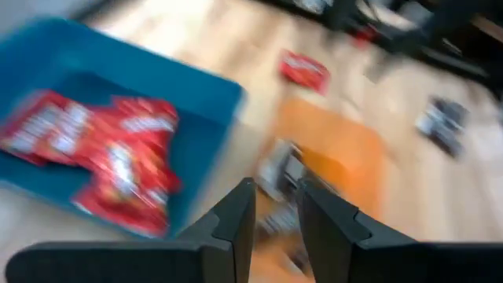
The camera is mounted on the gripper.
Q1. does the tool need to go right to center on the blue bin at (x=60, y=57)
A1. no

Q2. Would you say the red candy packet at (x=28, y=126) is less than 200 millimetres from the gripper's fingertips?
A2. no

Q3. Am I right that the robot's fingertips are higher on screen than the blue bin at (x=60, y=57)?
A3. No.

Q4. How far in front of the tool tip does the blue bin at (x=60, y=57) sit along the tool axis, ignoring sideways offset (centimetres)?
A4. Estimated 23.9 centimetres.

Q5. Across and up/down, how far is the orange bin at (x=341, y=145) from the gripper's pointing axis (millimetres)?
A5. Move 101 millimetres right and 58 millimetres down.

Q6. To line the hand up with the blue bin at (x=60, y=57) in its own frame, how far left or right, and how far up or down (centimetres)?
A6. It's 25.6 centimetres left and 4.9 centimetres up in the gripper's frame.

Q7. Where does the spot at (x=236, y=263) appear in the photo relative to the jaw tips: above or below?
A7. The spot at (x=236, y=263) appears below the jaw tips in the photo.

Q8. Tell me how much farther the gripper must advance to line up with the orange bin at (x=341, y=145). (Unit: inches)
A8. Roughly 8.2 inches ahead of the tips.

